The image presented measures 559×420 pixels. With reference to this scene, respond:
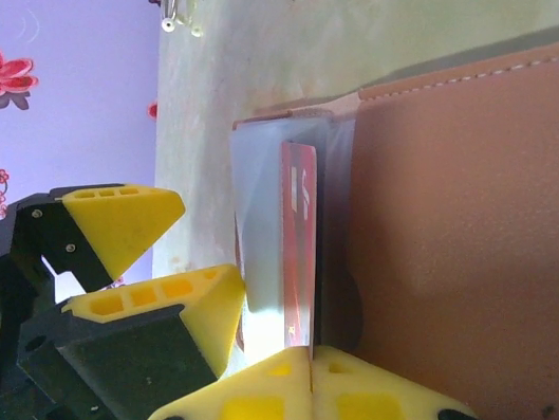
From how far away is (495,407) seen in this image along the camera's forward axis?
68 millimetres

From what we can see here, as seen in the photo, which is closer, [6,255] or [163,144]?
[6,255]

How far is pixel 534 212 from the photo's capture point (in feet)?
0.202

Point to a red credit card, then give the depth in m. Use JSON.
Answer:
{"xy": [300, 238], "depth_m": 0.107}

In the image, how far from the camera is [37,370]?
125mm

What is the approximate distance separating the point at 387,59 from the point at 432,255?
0.048m

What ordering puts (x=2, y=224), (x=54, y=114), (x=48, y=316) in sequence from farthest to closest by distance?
1. (x=54, y=114)
2. (x=2, y=224)
3. (x=48, y=316)

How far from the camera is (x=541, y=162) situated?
0.060m

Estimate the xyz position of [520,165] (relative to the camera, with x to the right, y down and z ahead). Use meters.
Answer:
(0.039, -0.007, 0.064)

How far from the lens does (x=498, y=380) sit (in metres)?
0.067

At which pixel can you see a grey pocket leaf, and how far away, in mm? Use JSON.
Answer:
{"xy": [263, 226], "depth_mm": 137}

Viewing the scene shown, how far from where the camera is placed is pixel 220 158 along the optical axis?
24.9 cm

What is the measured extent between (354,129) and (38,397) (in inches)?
5.19

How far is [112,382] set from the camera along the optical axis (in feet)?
0.434

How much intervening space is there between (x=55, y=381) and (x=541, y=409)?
0.129m

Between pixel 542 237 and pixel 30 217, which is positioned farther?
pixel 30 217

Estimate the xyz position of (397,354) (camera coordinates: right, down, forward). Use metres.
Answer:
(0.027, 0.032, 0.091)

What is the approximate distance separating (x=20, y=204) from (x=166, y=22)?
0.237 m

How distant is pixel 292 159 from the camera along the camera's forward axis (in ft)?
0.362
